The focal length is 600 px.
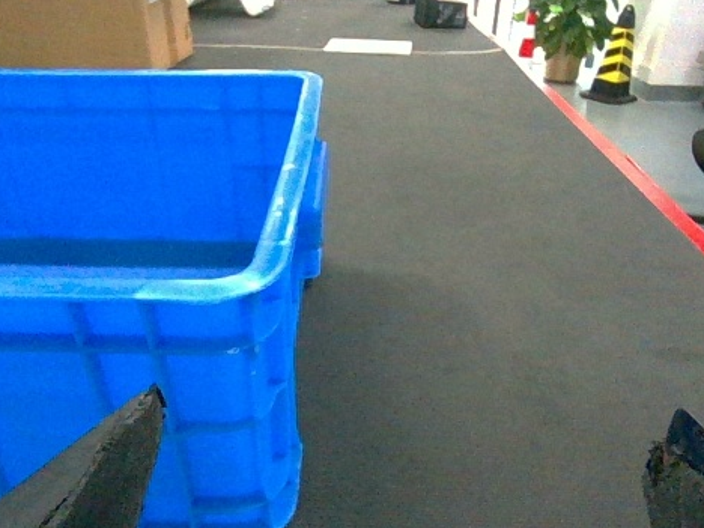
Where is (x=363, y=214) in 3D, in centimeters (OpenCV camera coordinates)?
(1.2, -5.6, 69.0)

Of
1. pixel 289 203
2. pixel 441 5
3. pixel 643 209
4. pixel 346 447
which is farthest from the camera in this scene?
pixel 441 5

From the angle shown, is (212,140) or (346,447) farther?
(212,140)

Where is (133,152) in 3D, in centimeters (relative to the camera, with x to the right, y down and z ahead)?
(-19.6, -10.0, 53.7)

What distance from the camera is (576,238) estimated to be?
65.4 centimetres

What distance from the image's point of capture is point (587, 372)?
453 mm

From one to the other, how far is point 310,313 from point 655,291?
32.1 centimetres

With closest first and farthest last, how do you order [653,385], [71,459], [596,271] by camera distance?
[71,459] → [653,385] → [596,271]

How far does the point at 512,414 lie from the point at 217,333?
0.808 ft

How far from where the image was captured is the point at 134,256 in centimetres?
55.7

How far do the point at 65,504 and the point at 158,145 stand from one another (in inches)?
19.61

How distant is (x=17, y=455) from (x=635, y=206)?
69.2cm

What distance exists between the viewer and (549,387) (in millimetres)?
436

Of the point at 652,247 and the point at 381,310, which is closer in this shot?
the point at 381,310

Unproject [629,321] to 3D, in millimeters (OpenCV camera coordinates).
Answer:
(237, 49, 516)

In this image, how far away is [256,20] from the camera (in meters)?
1.959

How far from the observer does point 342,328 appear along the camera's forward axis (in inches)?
19.34

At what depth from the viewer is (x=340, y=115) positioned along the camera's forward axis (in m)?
1.033

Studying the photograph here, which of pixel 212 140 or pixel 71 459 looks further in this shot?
pixel 212 140

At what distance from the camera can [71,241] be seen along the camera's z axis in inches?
22.68

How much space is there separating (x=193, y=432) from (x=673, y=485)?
0.220 meters

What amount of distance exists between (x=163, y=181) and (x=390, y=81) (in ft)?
2.601

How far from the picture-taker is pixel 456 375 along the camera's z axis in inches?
17.52
